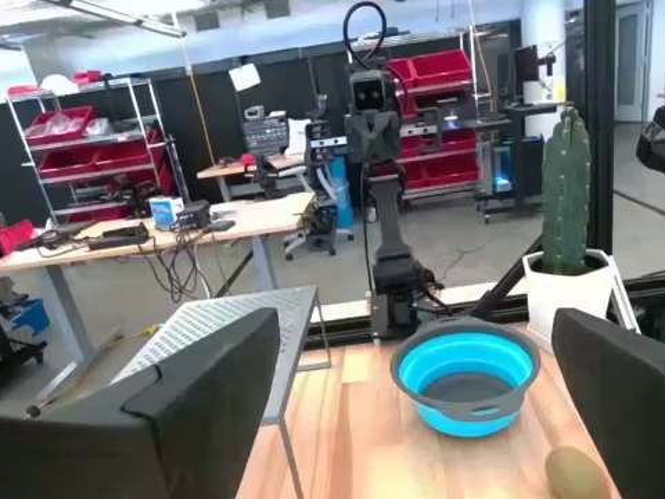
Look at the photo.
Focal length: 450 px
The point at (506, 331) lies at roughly 24.2 in from the camera.
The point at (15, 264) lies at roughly 87.5 in from the camera.
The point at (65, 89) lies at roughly 180.7 in from the camera.
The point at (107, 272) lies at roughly 170.3 in from the camera.
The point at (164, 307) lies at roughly 131.2 in from the camera.
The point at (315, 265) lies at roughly 141.2 in from the camera.
